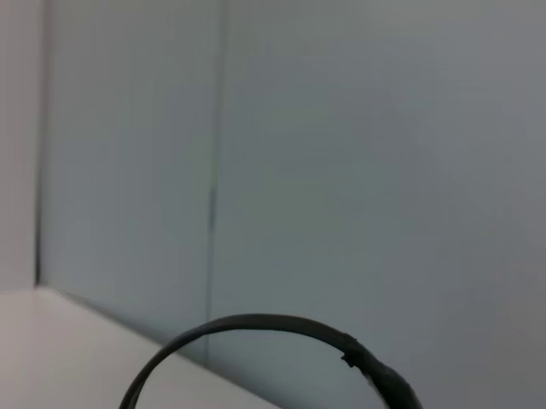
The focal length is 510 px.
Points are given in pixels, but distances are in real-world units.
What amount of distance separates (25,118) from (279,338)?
1.683 ft

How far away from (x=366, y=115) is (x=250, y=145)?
136 millimetres

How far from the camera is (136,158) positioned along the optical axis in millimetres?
645

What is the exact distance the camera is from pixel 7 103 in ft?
2.419

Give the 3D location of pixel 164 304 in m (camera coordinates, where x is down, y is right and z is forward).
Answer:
(0.122, -0.141, 0.636)

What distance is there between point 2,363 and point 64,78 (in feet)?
1.273

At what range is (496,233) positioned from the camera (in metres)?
0.370

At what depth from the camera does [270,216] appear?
0.511 meters

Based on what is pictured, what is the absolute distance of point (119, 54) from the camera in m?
0.644

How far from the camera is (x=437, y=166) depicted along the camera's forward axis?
1.290 ft

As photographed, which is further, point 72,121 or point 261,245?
point 72,121

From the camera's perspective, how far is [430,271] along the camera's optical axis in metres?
0.406

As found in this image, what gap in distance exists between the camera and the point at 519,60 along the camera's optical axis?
1.142ft

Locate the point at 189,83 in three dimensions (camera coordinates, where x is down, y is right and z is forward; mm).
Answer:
(-134, -97, 568)

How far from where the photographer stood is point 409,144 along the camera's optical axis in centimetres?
40.6

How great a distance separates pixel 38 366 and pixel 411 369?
39.0cm

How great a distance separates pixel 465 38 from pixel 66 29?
1.836 feet

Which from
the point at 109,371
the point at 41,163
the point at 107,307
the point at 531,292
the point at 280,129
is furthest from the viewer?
the point at 41,163

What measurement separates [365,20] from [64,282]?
599mm

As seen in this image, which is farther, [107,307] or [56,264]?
[56,264]

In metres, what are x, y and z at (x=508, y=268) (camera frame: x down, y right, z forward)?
(0.045, 0.162, 0.368)

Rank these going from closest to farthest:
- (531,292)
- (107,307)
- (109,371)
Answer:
(531,292) < (109,371) < (107,307)
